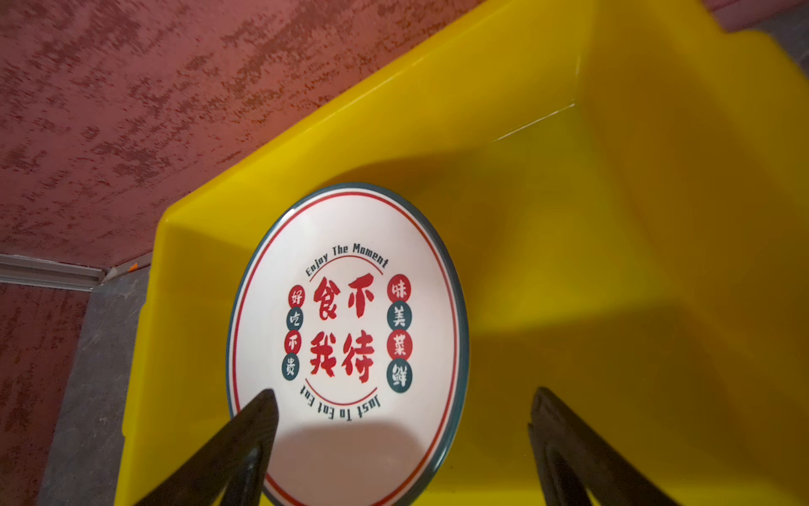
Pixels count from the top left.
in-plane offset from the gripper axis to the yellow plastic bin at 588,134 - 12.9 cm to the right and 6.6 cm up
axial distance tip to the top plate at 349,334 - 9.0 cm
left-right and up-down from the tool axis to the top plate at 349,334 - 3.6 cm to the left and 5.2 cm down
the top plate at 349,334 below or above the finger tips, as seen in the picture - above
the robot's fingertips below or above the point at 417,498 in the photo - above
